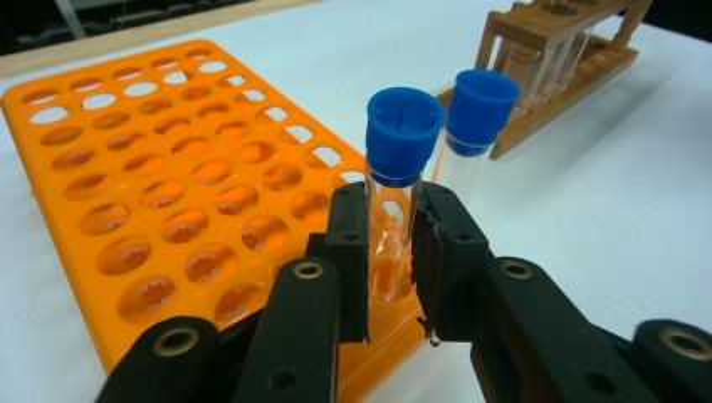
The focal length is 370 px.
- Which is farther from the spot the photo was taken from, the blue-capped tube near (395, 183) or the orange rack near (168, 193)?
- the orange rack
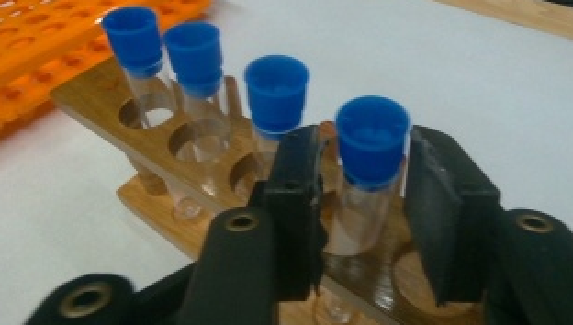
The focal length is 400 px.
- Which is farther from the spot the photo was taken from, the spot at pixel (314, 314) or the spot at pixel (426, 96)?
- the spot at pixel (426, 96)
